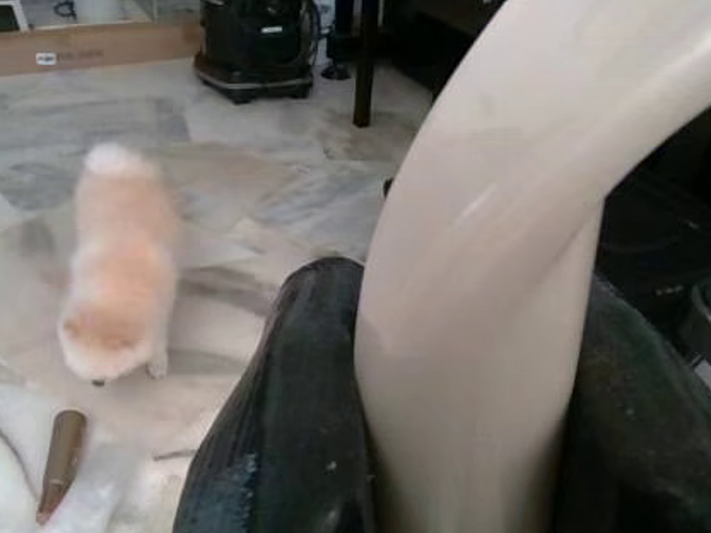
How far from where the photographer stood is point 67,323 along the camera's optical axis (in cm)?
95.4

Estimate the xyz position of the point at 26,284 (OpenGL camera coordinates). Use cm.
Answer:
(-55.7, -3.1, -115.7)

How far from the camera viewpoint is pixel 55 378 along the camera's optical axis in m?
0.995

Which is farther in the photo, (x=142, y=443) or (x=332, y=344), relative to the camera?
(x=142, y=443)

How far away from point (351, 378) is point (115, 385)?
3.300ft

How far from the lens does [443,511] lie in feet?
0.215

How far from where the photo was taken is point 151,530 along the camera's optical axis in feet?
2.678

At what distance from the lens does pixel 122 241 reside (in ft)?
3.191

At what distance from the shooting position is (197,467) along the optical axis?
0.066 metres

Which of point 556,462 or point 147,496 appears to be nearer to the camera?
point 556,462

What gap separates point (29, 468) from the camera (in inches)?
34.25

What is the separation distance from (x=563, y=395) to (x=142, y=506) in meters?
0.878

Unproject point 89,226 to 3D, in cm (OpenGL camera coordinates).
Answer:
(-38.4, 5.8, -99.1)

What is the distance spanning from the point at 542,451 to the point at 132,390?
1001 millimetres

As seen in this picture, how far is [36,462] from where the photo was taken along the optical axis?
2.886 ft

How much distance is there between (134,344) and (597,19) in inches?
37.64

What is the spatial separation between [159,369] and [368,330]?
100.5 cm

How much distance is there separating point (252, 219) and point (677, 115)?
1327 mm

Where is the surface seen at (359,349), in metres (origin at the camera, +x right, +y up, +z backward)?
(0.000, -0.008, -0.065)

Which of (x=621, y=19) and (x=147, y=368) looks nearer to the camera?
(x=621, y=19)

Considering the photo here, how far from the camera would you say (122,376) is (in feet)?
3.297
